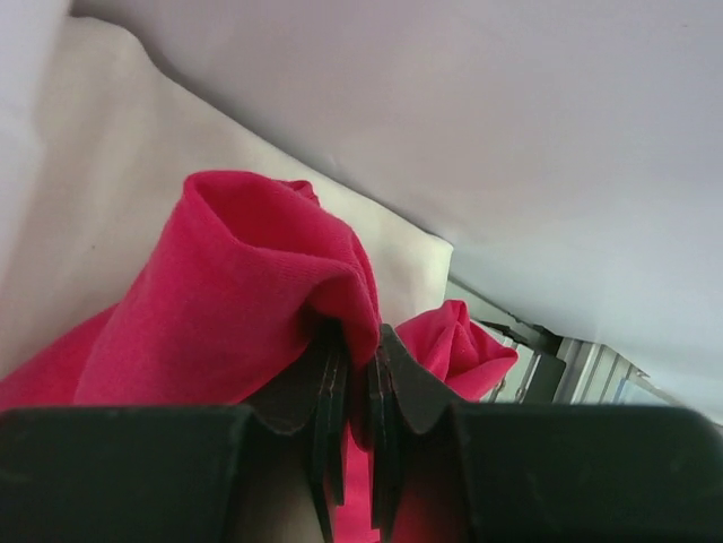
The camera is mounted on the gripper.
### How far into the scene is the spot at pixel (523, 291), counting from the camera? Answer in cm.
30.7 centimeters

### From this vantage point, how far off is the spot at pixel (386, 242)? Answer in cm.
24.0 centimeters

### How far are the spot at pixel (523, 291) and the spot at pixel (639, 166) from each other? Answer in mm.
188 millimeters

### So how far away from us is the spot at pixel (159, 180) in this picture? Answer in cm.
18.3 centimeters

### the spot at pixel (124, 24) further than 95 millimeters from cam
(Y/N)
Y

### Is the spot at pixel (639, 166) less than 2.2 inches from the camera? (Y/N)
N

